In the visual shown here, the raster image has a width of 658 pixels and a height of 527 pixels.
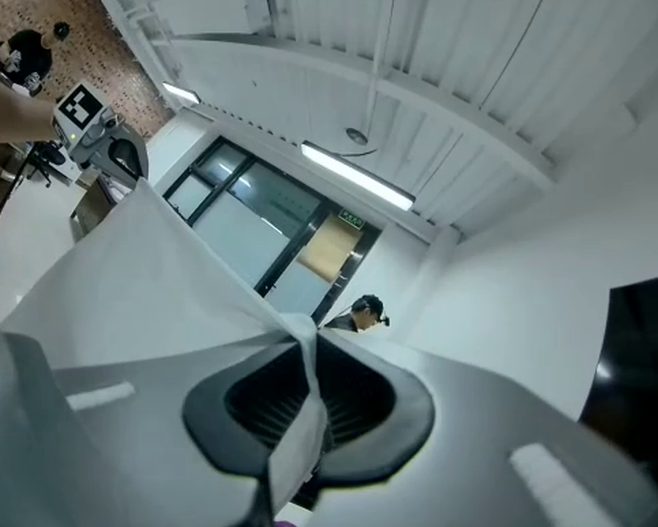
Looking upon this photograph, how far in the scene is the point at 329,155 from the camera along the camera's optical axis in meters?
1.673

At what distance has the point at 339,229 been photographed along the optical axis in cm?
292.3

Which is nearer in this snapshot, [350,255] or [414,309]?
[414,309]

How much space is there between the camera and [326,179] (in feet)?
8.631

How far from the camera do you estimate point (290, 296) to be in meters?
2.771

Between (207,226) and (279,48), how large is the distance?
270.9 cm

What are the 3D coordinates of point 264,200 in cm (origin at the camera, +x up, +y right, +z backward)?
(97.5, -101.5, -303.3)

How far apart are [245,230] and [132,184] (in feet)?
9.469

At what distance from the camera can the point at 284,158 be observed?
9.174ft

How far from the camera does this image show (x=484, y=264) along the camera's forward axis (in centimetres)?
145.6

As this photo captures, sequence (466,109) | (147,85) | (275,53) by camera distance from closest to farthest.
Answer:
(466,109), (275,53), (147,85)

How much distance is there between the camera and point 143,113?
2.427m

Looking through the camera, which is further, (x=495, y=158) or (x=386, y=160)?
(x=386, y=160)

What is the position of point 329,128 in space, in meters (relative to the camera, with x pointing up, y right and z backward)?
(1.504, 0.014, -1.988)

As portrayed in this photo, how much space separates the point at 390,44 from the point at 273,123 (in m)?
2.090

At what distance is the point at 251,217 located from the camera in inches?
117.25

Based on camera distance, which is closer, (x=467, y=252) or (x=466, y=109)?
(x=466, y=109)

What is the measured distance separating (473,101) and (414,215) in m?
1.631

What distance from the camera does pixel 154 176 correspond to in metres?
2.711

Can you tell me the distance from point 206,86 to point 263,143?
1517mm

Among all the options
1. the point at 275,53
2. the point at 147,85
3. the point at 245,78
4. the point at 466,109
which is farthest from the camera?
the point at 147,85

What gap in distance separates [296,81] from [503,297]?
2.512 m

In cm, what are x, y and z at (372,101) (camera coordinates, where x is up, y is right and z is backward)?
(116.2, 33.7, -119.4)
